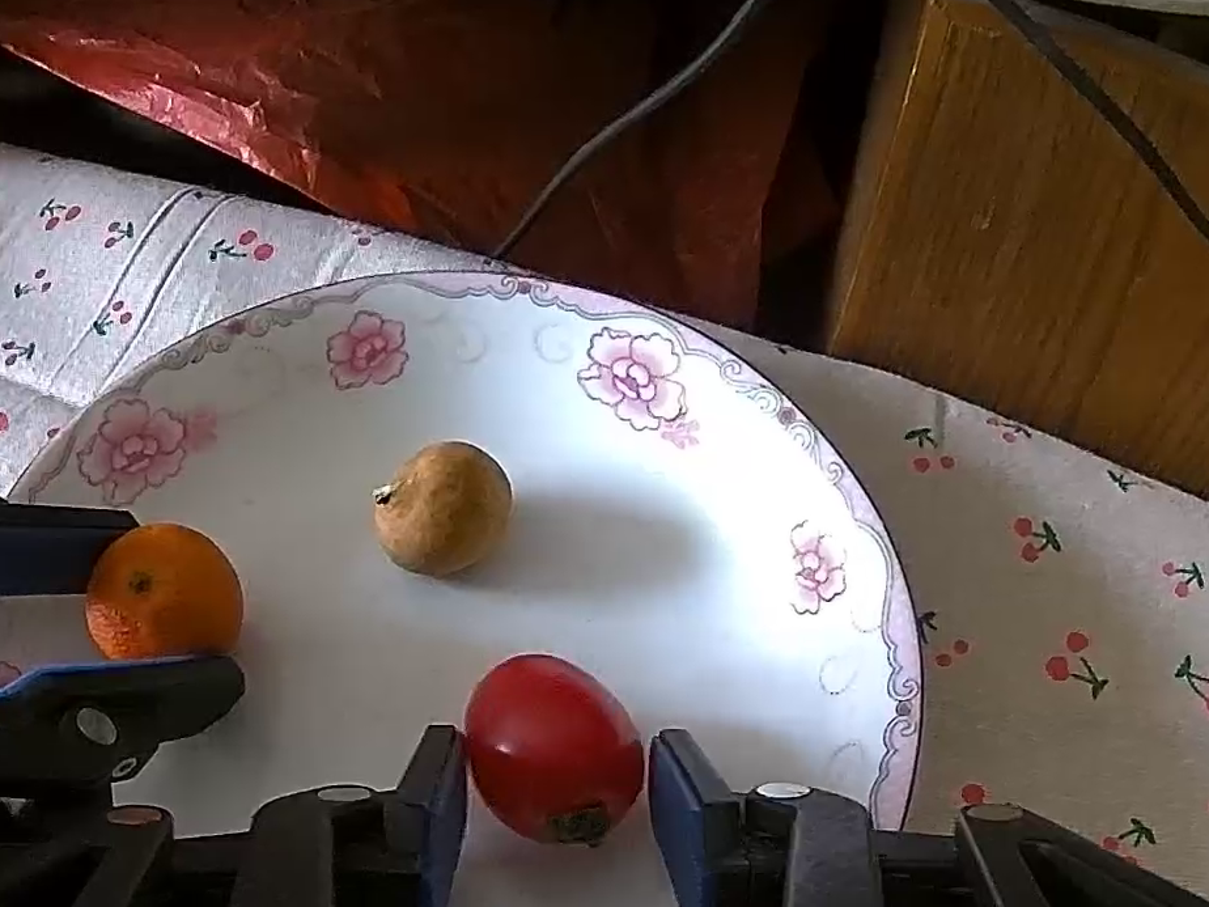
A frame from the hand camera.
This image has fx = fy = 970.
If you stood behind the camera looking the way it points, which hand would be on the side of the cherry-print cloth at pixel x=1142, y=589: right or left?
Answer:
Right
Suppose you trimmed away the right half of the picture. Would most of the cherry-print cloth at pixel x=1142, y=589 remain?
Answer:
No
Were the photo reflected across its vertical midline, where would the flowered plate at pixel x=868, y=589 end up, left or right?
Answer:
Left
